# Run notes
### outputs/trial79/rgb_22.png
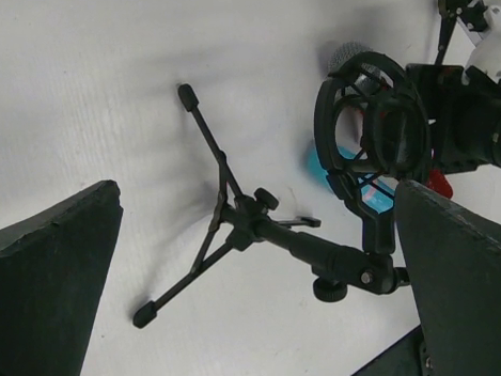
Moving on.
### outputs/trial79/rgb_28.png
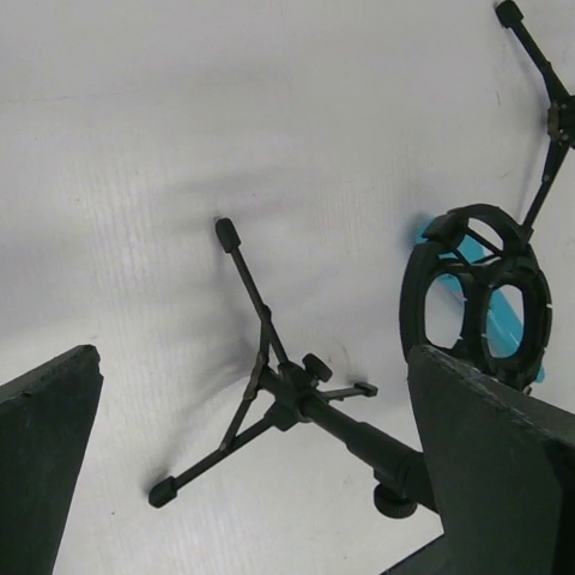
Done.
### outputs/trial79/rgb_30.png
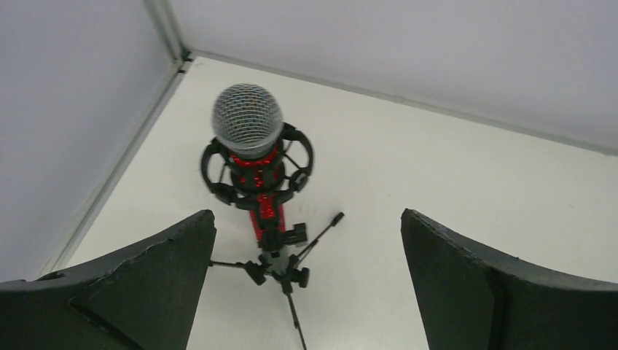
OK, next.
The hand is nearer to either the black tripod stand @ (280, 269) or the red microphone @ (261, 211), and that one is the red microphone.
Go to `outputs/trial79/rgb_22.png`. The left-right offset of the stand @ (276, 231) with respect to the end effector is 0.009 m to the right.
